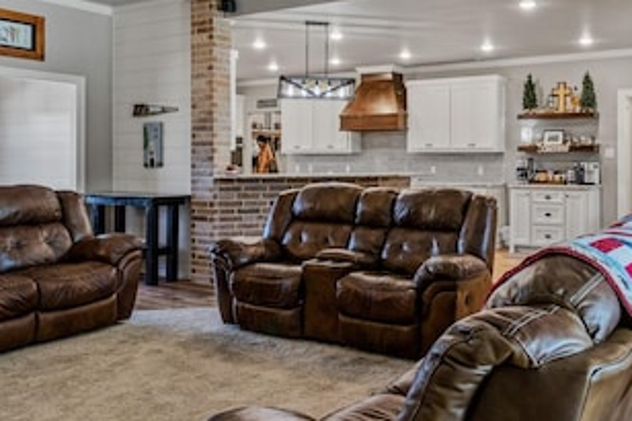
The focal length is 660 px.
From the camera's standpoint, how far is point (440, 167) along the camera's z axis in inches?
364

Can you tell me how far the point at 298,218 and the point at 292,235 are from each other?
0.14m

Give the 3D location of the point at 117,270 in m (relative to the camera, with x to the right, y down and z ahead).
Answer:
(-1.33, 0.40, 4.73)

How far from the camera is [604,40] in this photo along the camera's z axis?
7072mm

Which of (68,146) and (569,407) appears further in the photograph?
(68,146)

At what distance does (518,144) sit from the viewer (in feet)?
27.9

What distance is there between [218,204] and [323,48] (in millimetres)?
2679

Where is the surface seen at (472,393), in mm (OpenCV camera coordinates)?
(274, 315, 1137)

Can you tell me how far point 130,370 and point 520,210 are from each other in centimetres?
587

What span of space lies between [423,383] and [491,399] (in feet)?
0.39

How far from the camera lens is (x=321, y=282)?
4232 mm

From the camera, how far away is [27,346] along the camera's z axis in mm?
4304

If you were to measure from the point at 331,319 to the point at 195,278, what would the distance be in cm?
249

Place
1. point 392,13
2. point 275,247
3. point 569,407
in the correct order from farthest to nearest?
point 392,13 → point 275,247 → point 569,407

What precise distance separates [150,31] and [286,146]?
3.79 metres

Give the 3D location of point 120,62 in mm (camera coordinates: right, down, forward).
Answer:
(-2012, -1552, 7046)

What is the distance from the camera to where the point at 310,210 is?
4865 mm

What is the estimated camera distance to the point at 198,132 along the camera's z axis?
624 cm

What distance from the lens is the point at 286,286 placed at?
4.33 meters

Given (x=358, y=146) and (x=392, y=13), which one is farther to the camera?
(x=358, y=146)

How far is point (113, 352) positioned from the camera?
4.17 meters

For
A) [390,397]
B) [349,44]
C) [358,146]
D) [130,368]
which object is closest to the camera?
[390,397]

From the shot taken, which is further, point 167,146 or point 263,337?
point 167,146
